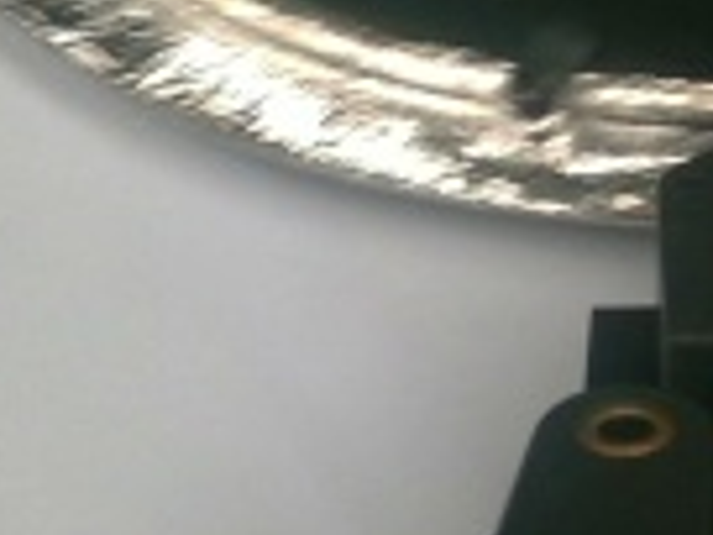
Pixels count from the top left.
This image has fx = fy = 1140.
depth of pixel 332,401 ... 4.5 inches
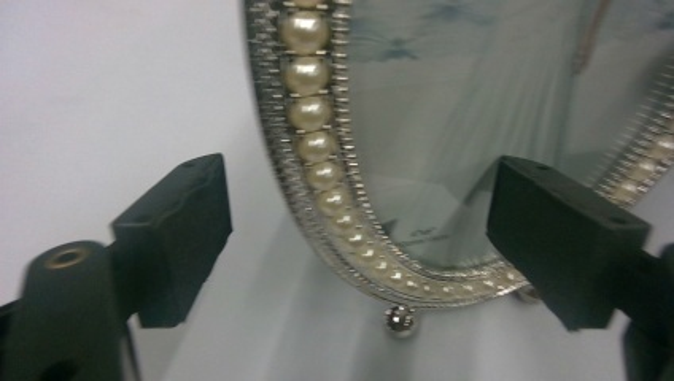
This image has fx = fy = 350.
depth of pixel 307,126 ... 2.8 inches
